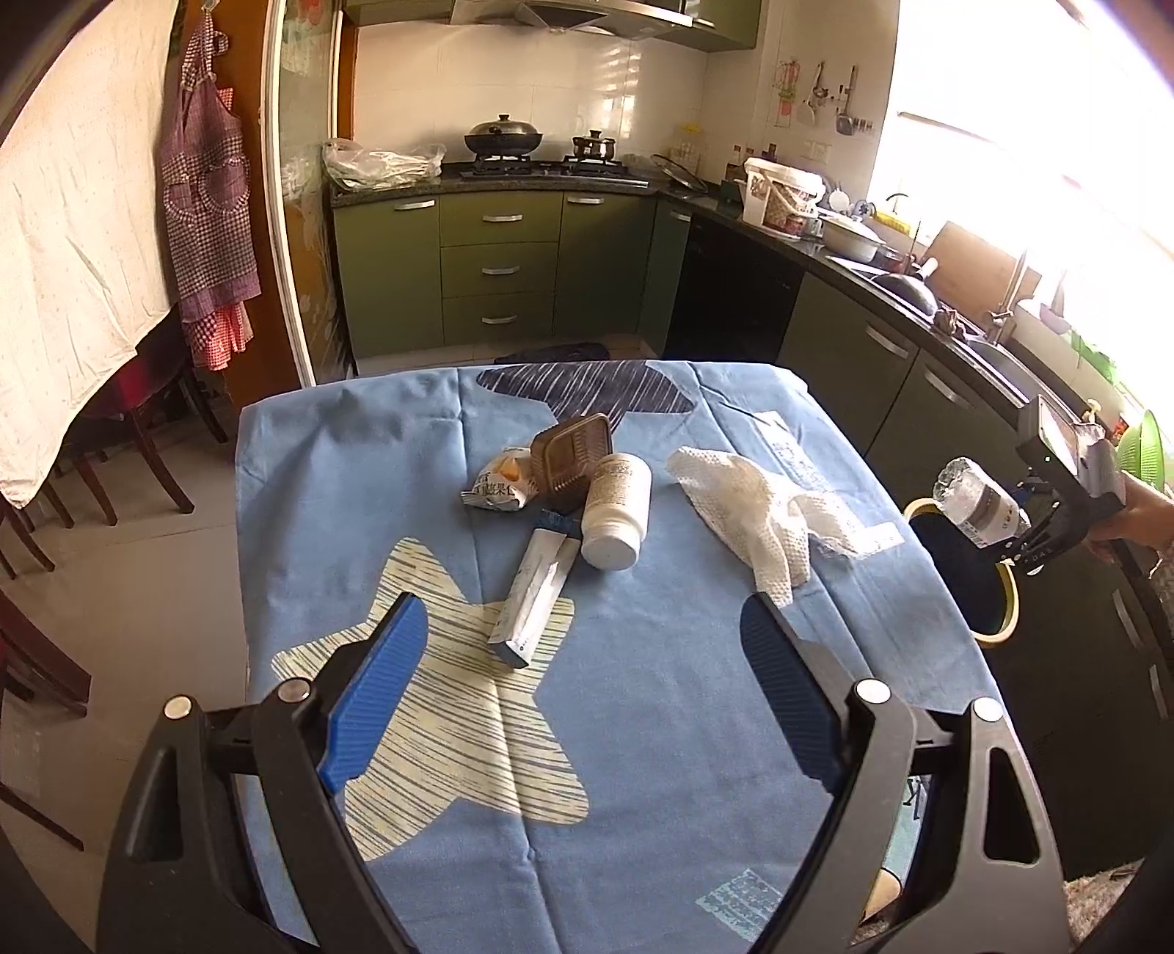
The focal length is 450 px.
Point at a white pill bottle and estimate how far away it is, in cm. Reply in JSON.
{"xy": [616, 509], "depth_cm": 30.4}
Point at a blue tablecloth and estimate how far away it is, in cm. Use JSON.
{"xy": [660, 696], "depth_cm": 25.7}
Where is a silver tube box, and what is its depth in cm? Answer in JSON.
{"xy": [535, 595], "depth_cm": 27.5}
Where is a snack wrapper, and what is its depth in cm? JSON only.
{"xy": [499, 483], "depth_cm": 33.3}
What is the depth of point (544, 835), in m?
0.189
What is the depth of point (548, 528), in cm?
33.7
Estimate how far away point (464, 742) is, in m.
0.224
